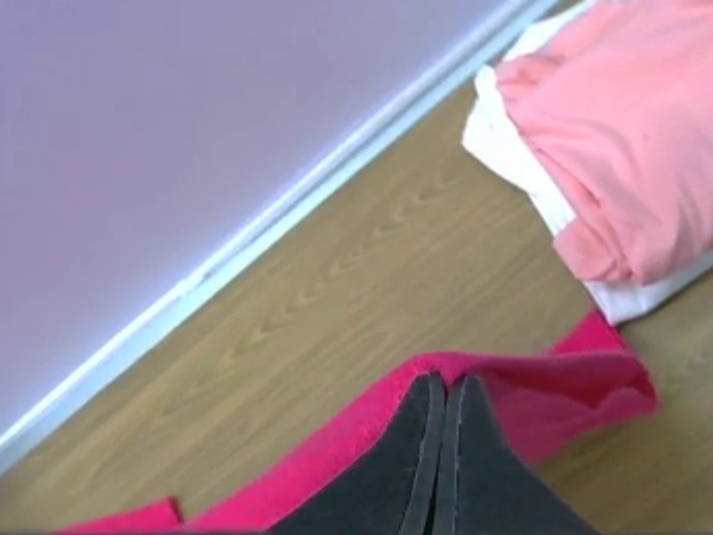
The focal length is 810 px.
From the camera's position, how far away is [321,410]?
2.158 ft

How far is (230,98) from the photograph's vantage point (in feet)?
2.100

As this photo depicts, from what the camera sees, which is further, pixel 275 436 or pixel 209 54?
pixel 275 436

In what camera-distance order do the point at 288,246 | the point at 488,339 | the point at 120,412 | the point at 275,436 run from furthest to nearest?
1. the point at 120,412
2. the point at 288,246
3. the point at 275,436
4. the point at 488,339

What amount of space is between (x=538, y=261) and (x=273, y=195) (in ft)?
0.865

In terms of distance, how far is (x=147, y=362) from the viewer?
2.561 feet

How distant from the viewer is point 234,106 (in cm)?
64.7

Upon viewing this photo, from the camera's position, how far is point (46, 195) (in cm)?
64.7

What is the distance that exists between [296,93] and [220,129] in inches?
2.58

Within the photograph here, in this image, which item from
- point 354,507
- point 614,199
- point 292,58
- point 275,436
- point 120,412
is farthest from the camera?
point 120,412

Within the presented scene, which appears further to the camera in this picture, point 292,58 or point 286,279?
point 286,279

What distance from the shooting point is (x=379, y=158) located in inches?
27.30

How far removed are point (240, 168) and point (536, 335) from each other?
0.953ft

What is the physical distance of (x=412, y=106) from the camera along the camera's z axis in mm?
695

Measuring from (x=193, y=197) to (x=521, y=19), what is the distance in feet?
1.021

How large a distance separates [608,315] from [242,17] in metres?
0.327

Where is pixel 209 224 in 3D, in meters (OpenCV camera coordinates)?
(-0.126, -0.038, 0.740)

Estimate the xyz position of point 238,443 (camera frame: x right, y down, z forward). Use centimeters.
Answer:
(-9.6, 14.7, 69.6)

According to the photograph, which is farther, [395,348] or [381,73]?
[381,73]

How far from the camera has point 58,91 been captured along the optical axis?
0.582m

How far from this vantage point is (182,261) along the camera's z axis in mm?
766

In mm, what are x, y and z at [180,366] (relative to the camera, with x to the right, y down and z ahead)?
(-154, 89, 756)

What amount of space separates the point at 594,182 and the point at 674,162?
0.167 feet
